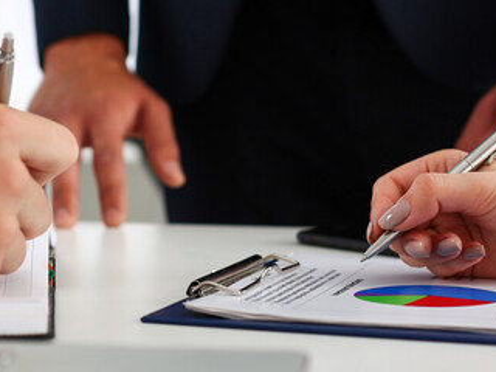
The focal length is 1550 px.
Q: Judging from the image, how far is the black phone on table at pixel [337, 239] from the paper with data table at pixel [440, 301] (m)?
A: Best guess: 0.280m.
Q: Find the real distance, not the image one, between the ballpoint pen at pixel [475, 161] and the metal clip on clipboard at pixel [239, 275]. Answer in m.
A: Somewhere around 0.167m.
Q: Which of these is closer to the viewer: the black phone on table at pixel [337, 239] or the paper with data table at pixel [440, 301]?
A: The paper with data table is nearer.
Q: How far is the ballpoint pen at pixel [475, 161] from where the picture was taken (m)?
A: Estimated at 0.963m.
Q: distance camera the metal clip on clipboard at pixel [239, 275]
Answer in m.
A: Depth: 0.928m.
